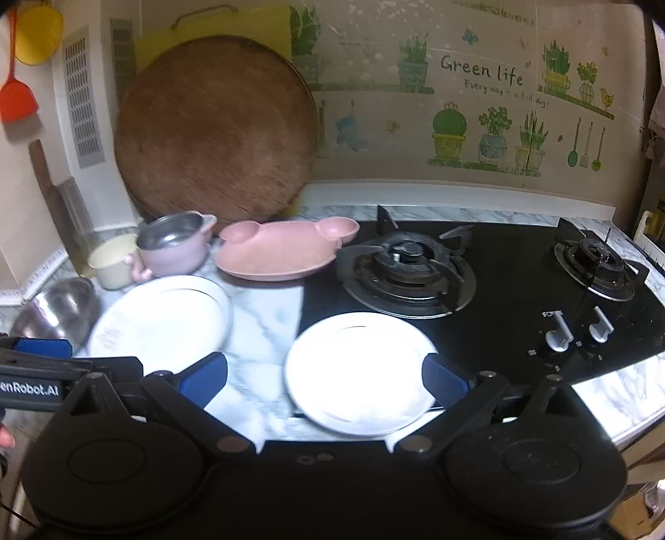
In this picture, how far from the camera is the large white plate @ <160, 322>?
378 millimetres

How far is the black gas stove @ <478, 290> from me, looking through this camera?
414 millimetres

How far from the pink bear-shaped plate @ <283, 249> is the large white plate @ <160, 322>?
234 millimetres

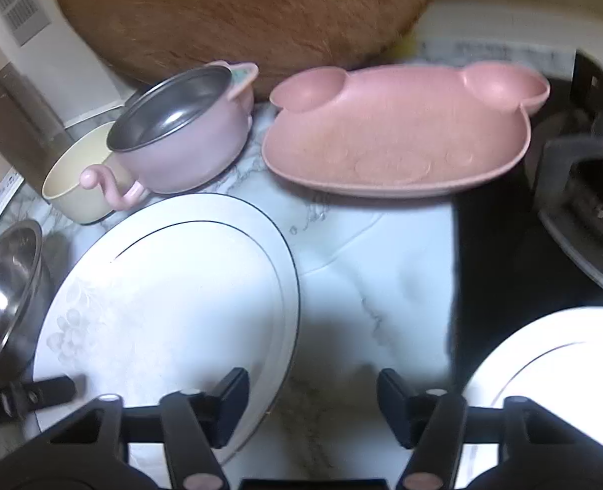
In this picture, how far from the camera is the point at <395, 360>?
183 millimetres

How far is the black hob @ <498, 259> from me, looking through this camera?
195 millimetres

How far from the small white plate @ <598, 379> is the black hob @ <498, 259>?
91 millimetres

